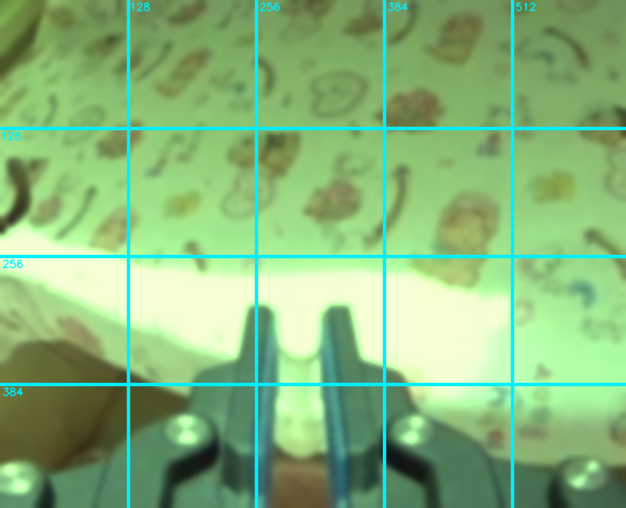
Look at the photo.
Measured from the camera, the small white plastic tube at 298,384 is 13.0cm away.
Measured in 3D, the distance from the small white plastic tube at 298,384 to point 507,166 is 14.1cm.
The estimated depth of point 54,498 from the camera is 6.8cm.
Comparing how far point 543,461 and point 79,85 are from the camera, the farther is point 79,85.
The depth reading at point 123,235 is 26.1cm.
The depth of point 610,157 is 20.7cm.
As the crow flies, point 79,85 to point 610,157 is 34.2cm.
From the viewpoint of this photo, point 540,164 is 21.6cm away.
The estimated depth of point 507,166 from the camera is 22.1cm.
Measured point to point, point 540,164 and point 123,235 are 19.4cm apart.
